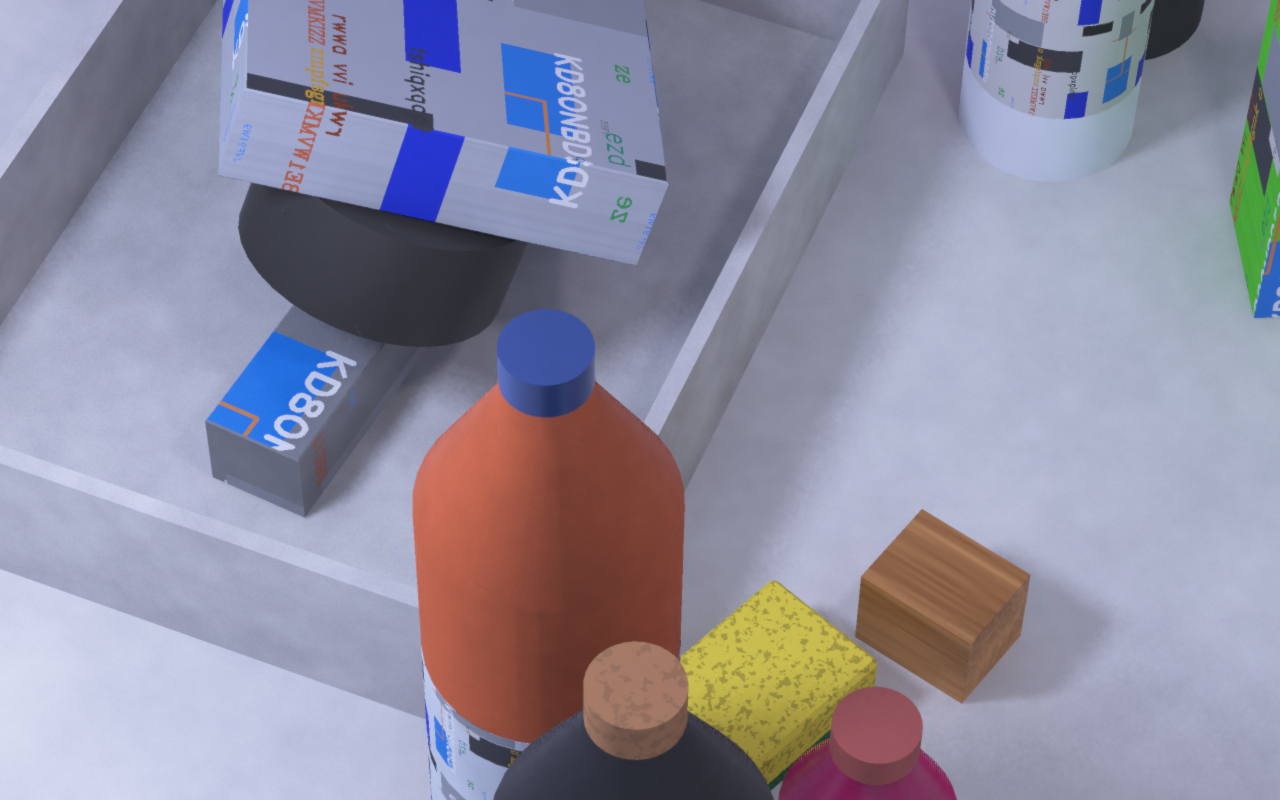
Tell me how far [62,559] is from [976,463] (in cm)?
36.7

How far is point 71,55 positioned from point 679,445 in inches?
12.09

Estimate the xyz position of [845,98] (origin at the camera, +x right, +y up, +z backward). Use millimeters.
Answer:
(86, 126, -1537)

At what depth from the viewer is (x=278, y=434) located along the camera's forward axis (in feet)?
4.728

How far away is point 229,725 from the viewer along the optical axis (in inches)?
55.38

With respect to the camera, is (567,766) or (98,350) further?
(98,350)

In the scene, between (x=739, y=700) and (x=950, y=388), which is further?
(x=950, y=388)

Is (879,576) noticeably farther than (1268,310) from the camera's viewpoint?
No

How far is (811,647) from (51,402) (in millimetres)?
334

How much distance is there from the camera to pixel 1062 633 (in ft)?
4.713

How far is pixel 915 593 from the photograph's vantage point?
1.397 m

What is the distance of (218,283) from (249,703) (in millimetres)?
209

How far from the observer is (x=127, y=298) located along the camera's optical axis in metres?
1.532

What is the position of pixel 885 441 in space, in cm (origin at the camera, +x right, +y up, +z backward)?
(10.0, -1.7, -149.4)

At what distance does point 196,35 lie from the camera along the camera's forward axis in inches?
63.98

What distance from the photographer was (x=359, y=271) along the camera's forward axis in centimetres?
140.5

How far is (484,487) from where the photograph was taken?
1149 millimetres
